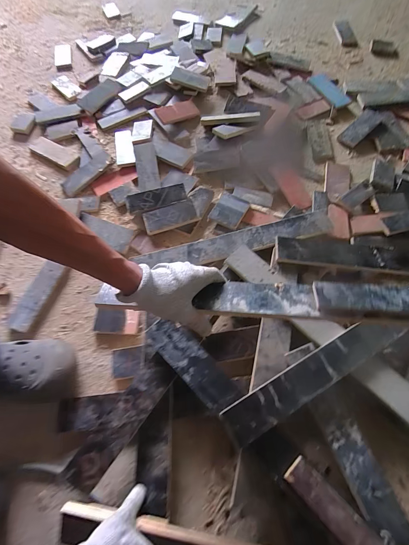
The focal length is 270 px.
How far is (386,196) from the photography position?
742mm

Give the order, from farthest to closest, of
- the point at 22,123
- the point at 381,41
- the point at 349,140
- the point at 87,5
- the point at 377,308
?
1. the point at 87,5
2. the point at 381,41
3. the point at 22,123
4. the point at 349,140
5. the point at 377,308

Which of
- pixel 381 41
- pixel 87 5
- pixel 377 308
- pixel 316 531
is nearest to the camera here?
pixel 377 308

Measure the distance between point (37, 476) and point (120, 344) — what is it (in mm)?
272

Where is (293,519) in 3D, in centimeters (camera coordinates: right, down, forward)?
(14.6, 40.3, 44.5)

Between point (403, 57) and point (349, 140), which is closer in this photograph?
point (349, 140)

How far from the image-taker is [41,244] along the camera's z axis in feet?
1.046

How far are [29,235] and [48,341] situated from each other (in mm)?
366

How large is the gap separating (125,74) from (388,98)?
0.940 metres

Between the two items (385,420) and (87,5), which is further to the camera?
(87,5)

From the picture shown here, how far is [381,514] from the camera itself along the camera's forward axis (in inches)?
17.24

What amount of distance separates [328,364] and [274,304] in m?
0.200

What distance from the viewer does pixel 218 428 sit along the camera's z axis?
1.741 feet

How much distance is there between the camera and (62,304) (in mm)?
669

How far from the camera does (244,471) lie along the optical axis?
452 mm

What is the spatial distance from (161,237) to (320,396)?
20.55 inches

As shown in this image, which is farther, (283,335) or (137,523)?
(283,335)

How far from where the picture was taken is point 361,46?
1.083 metres

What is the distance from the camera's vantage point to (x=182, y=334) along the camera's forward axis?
54.5 cm

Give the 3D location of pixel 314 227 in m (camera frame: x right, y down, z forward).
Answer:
(0.274, -0.111, 0.681)

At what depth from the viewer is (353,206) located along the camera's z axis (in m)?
0.743

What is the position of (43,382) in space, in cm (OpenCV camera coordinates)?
(-31.3, 21.3, 53.0)

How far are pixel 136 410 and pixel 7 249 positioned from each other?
22.60 inches
